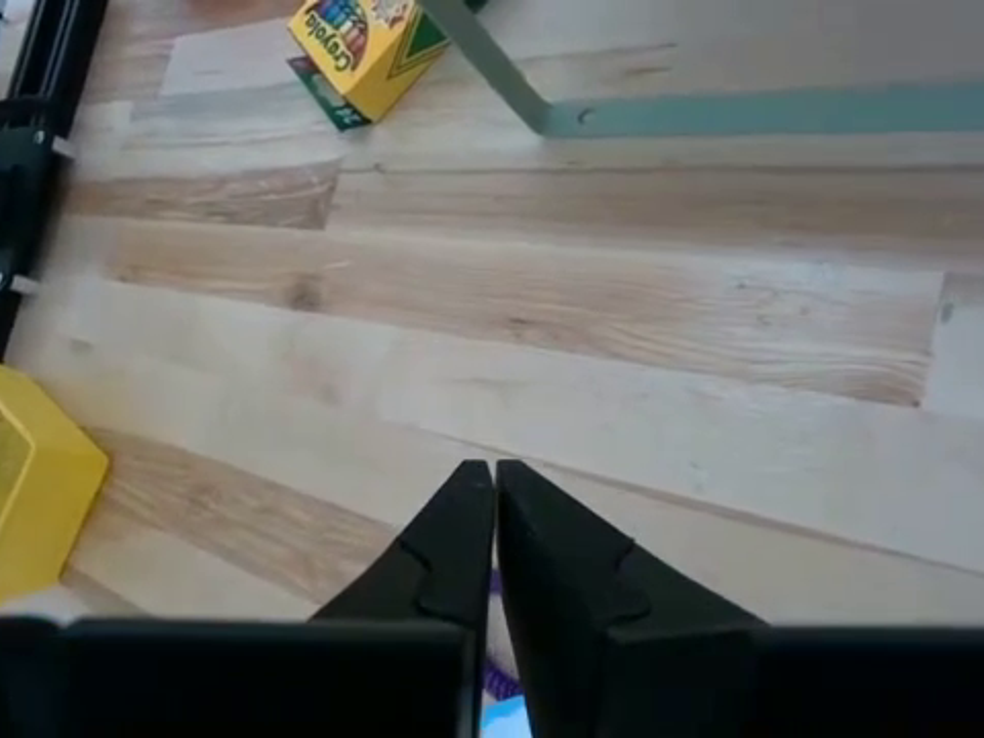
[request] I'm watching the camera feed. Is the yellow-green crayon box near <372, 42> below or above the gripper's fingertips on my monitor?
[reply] In the frame, the yellow-green crayon box near <372, 42> is above the gripper's fingertips.
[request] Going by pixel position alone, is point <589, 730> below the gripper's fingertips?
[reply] Yes.
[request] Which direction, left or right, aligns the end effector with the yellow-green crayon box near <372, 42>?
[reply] Pretty sure it's left.
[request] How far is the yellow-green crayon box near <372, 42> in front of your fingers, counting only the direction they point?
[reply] About 10.2 inches.
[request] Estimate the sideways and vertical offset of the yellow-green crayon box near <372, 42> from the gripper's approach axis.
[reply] Shift 1.5 inches to the left and 3.6 inches up.
